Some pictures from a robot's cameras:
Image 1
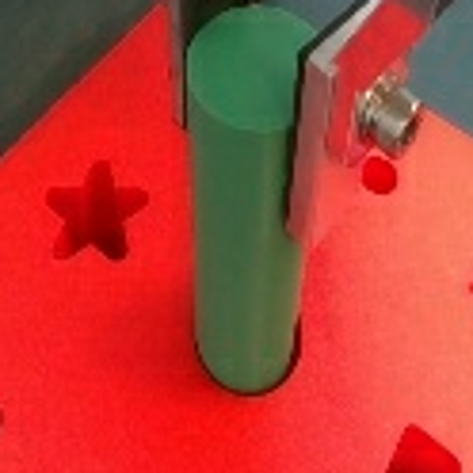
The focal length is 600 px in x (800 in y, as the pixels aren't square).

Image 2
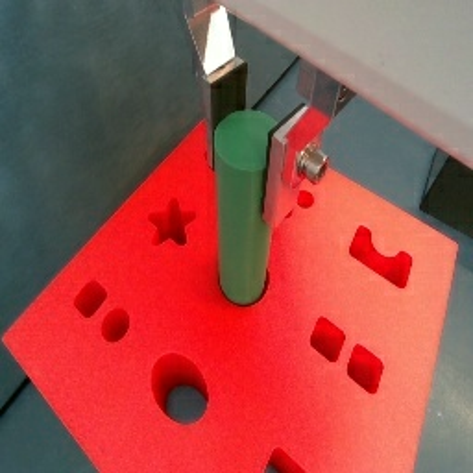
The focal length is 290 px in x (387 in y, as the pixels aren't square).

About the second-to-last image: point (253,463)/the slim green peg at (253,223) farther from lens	point (253,463)
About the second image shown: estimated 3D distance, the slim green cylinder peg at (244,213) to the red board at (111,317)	4.4 inches
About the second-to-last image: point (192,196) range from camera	5.8 inches
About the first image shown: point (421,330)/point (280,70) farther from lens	point (421,330)
